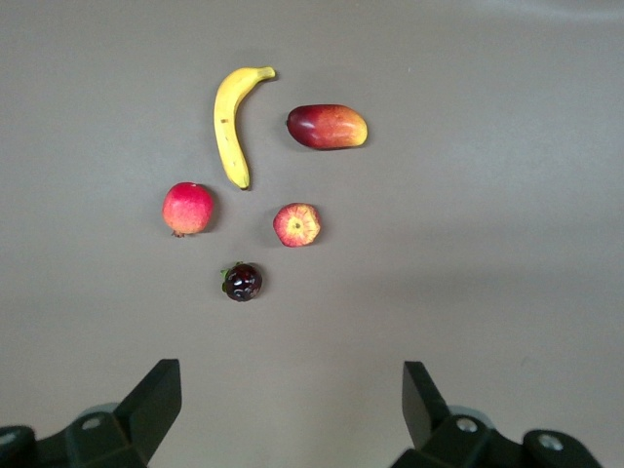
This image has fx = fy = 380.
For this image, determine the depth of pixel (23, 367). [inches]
26.2 inches.
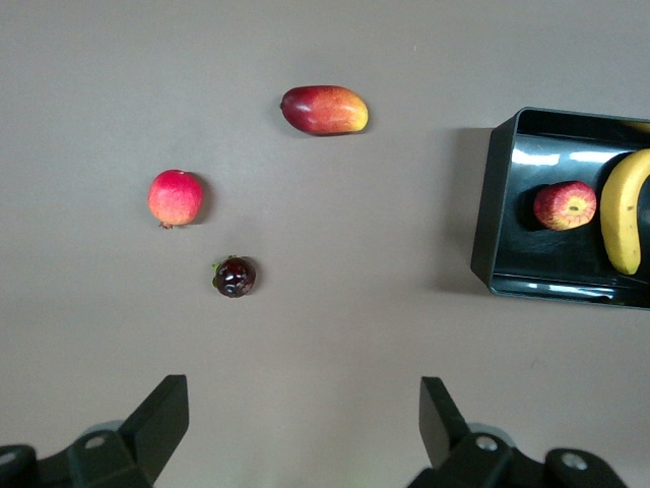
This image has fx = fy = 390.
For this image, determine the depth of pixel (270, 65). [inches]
22.7 inches.
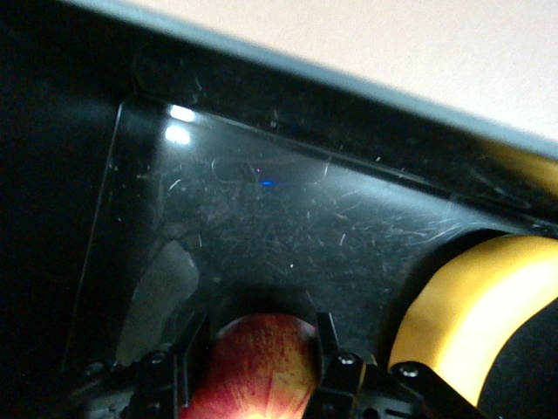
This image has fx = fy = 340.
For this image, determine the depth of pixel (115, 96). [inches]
6.6 inches.
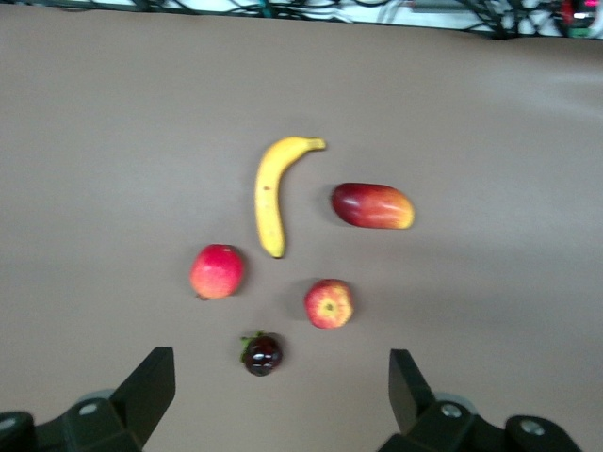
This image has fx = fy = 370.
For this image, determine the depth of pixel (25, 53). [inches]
22.9 inches.
